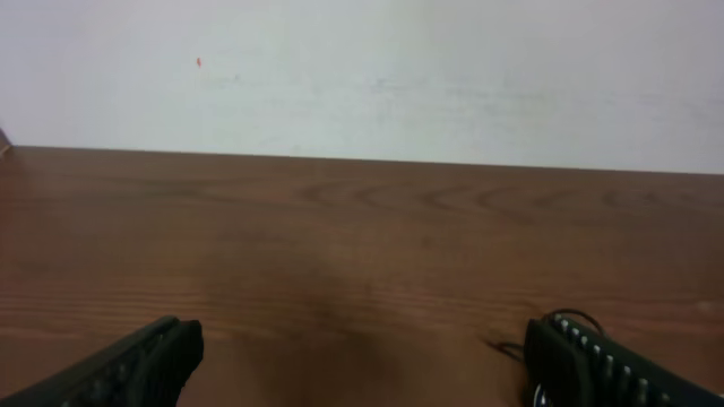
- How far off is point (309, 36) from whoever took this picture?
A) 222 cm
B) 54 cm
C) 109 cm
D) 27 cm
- B)
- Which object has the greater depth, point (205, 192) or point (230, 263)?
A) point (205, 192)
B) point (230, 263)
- A)
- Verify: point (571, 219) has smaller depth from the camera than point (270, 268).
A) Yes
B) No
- B)
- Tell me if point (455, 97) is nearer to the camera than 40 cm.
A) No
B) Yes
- A)
